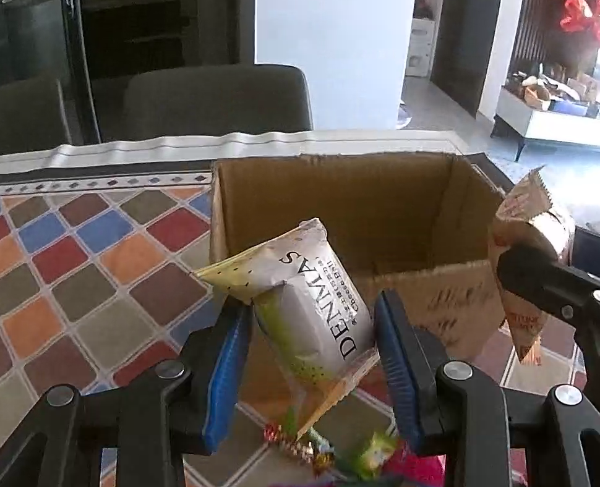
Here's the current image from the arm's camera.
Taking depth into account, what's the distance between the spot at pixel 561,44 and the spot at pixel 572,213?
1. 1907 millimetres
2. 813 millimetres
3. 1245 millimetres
3
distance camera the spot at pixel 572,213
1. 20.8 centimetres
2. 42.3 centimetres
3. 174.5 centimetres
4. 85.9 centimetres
3
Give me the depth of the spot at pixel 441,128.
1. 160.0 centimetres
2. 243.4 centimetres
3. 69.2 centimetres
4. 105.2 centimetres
2
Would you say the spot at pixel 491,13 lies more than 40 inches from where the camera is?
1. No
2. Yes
2
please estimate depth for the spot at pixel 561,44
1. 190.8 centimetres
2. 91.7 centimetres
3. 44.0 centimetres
1
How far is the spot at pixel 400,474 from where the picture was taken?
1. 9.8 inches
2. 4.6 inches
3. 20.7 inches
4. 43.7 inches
1
